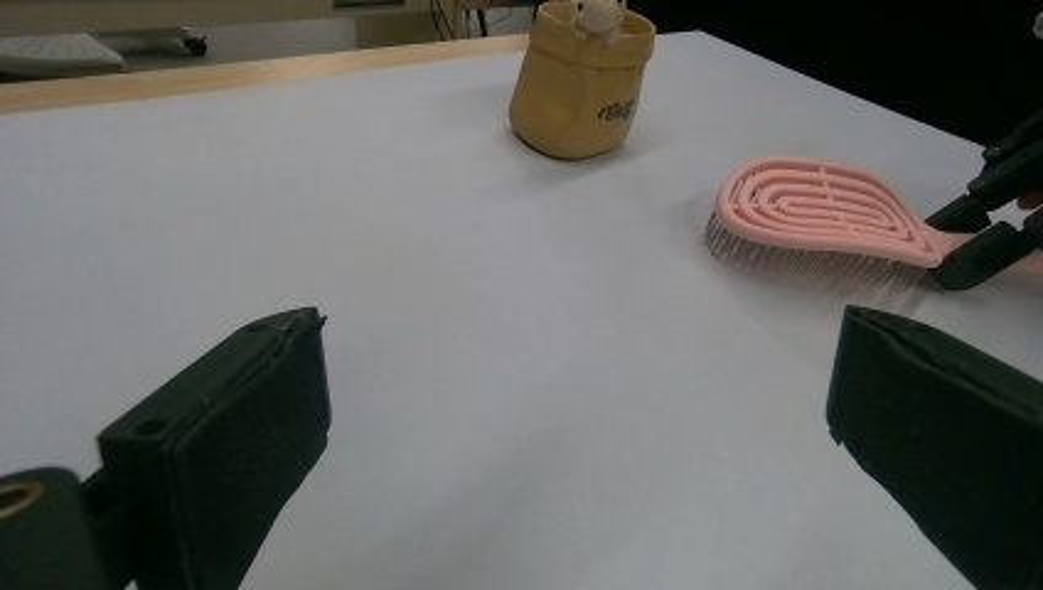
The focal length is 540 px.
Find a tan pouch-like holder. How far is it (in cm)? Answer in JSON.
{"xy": [574, 102], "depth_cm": 31.6}
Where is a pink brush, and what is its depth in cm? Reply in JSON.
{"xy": [810, 217], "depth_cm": 27.2}
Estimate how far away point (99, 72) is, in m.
1.507
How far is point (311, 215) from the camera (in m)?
0.260
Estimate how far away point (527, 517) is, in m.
0.163
